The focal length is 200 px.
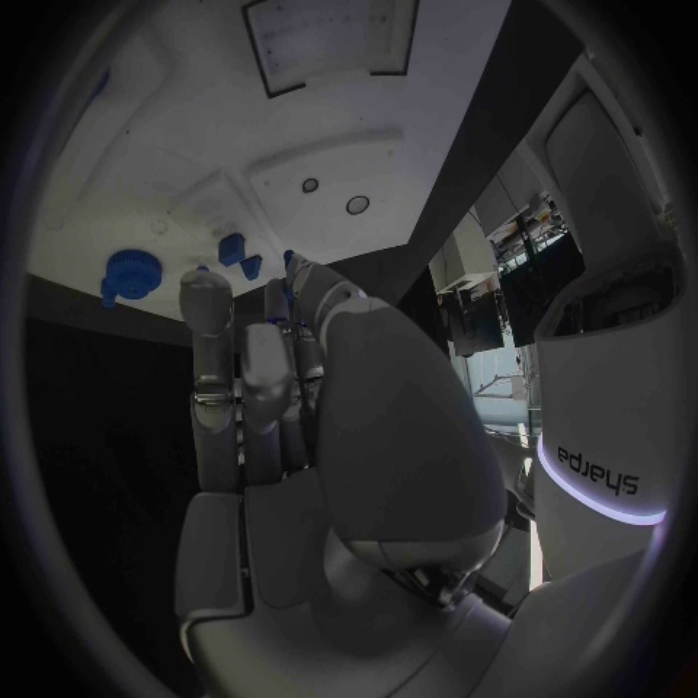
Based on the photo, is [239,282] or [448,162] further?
[239,282]

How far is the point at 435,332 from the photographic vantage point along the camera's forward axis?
4.230ft

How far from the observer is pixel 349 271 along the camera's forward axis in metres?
0.307

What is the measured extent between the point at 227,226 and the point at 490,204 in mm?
1089

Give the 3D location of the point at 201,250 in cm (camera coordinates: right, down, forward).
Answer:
(-13.5, -7.3, 14.7)

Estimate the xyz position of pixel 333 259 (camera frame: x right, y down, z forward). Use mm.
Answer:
(-14, -95, 252)

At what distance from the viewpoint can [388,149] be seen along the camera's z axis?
0.363ft

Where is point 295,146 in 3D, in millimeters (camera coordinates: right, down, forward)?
(-30, -102, 96)

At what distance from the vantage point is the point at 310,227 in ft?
0.576

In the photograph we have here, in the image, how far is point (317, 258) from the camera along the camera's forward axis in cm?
23.5

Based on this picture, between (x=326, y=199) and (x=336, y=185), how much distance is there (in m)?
0.016

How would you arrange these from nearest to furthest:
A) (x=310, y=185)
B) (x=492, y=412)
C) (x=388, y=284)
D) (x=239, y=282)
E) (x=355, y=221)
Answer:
(x=310, y=185) → (x=355, y=221) → (x=239, y=282) → (x=388, y=284) → (x=492, y=412)

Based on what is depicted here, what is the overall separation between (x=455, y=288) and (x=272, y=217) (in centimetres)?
164.9

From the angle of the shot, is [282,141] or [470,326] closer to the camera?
[282,141]

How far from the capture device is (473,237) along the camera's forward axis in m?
1.211

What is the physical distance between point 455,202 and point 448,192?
1.15 inches

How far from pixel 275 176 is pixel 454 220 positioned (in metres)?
0.237

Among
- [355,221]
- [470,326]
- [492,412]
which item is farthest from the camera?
[492,412]

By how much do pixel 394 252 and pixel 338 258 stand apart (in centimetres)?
9.3

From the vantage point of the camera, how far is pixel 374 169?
0.414 ft

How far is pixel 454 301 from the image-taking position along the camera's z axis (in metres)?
1.530

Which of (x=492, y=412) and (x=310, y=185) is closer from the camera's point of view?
(x=310, y=185)

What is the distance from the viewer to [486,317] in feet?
4.167
